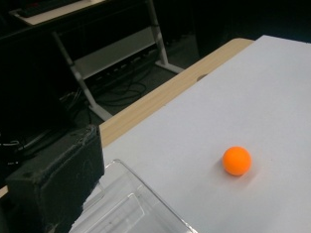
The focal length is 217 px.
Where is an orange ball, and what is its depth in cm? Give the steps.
Location: (236, 162)
Edges: (236, 146), (236, 176)
Size in pixels = 176 - 146 = 30 px
Physical size ≈ 4.1 cm
Distance from the camera = focal length * physical size / size in pixels = 217 * 4.1 / 30 = 29.7 cm
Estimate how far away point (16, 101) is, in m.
1.208
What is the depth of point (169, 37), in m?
2.488
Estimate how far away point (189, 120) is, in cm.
42.6
